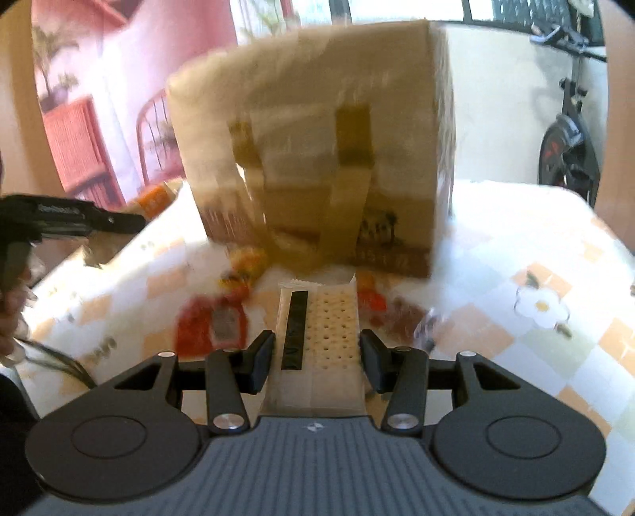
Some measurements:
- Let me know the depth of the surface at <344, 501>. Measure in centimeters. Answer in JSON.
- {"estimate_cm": 3.6}
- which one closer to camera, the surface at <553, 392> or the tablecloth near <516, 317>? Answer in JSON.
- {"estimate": "surface at <553, 392>"}
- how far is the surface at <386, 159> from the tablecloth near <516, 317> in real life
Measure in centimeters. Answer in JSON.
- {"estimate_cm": 16.3}
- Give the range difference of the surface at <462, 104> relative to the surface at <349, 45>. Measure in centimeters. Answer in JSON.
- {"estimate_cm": 108.2}
